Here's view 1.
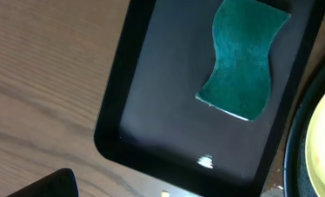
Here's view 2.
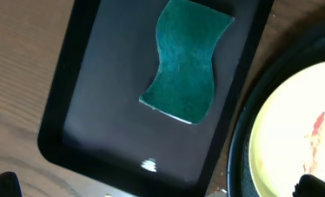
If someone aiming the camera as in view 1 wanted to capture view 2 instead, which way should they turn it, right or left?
Right
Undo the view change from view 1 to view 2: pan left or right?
Left
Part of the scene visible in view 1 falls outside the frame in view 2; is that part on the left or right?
Left
